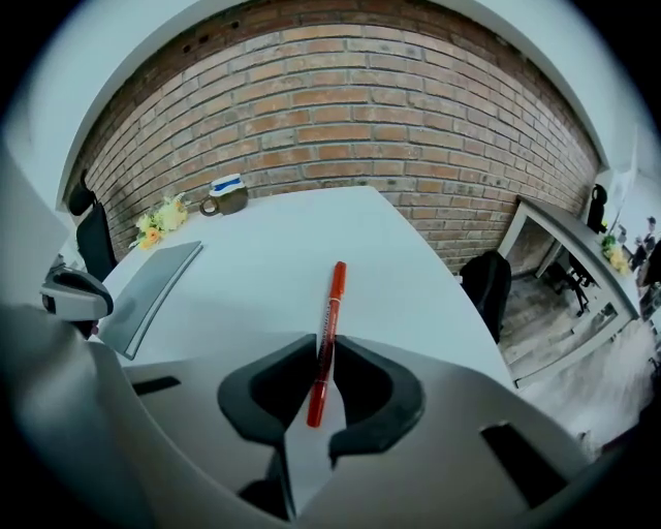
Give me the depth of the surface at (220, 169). 46.4cm
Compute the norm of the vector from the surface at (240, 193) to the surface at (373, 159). 43.0cm
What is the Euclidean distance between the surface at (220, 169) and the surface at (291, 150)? 28.2cm
